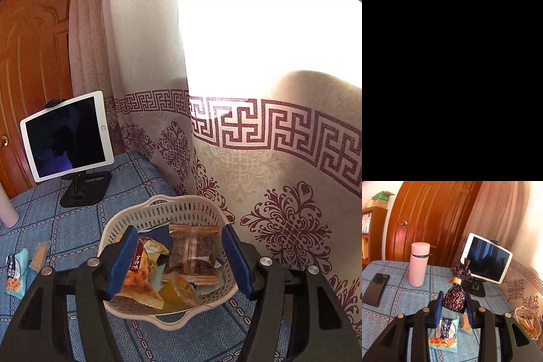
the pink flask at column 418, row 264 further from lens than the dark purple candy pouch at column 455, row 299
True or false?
true
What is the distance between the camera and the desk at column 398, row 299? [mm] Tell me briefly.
Close to 230 millimeters.
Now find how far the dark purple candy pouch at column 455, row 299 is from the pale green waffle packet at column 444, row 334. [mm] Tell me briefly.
Approximately 134 millimeters.
